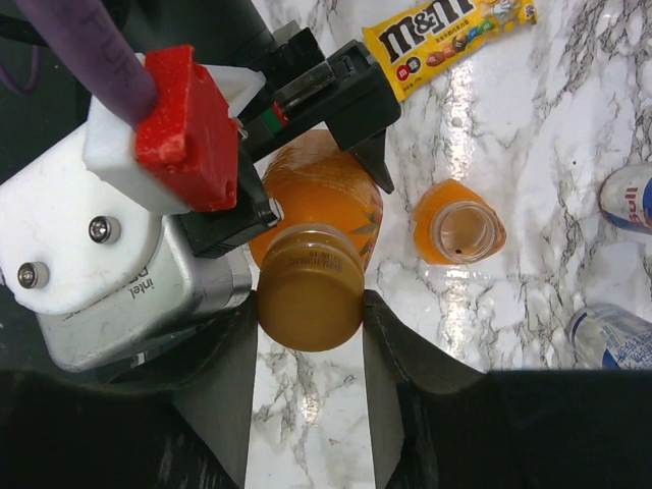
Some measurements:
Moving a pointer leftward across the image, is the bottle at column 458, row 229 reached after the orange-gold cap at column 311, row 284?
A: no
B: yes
A: no
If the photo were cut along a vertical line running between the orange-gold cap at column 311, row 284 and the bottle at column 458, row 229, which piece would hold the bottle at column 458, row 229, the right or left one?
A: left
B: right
B: right
